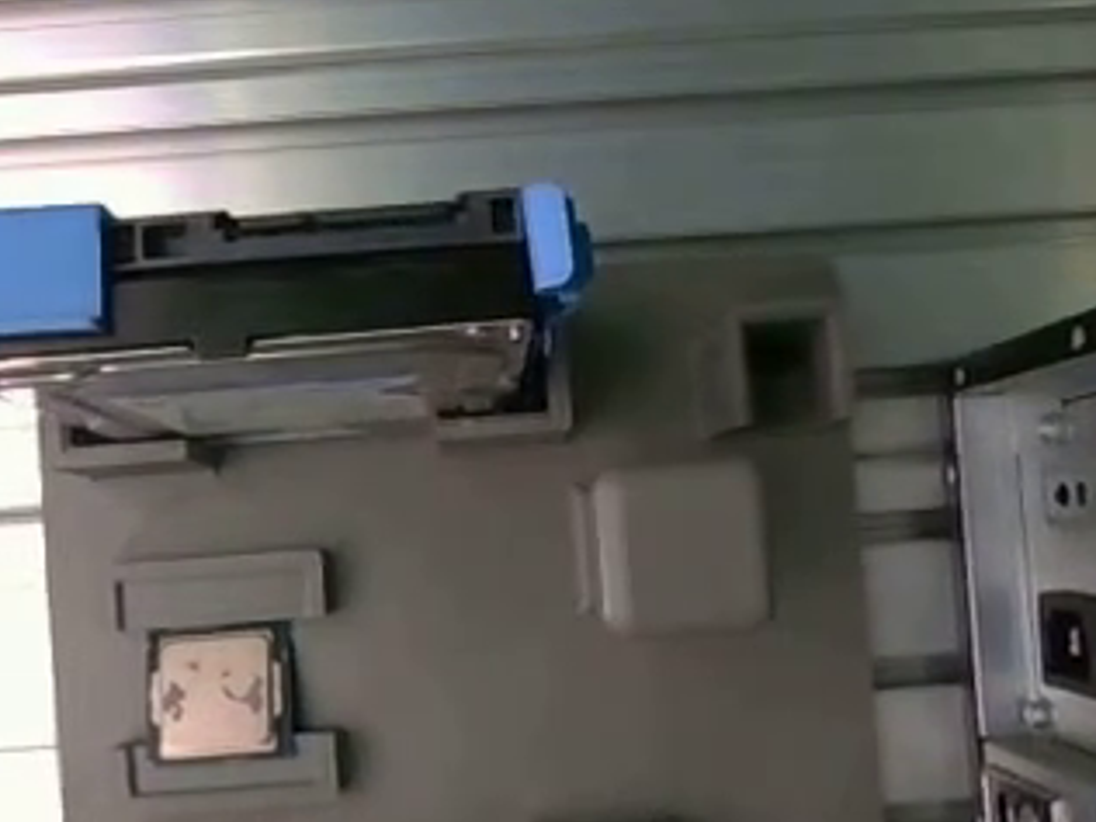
Question: Which direction should the small square silver processor chip at (216,695) be pushed, toward the camera or away from the camera, so it ends up the same distance from the lens as the black rectangular hard-drive disk?
Answer: Toward the camera

Question: Would the black rectangular hard-drive disk need a longer hook than the small square silver processor chip at (216,695) to pull it in to the camera?
Answer: No

Question: To push the black rectangular hard-drive disk off the nearer of the photo's left and right edges, which side of it do I poke, right or left?
Answer: Right

Question: Counting pixel rows from the top of the image, which of the black rectangular hard-drive disk or the small square silver processor chip at (216,695) has the higher row index?
Answer: The small square silver processor chip

Question: For someone looking through this camera's viewfinder, is the black rectangular hard-drive disk on their left or right?
Answer: Left

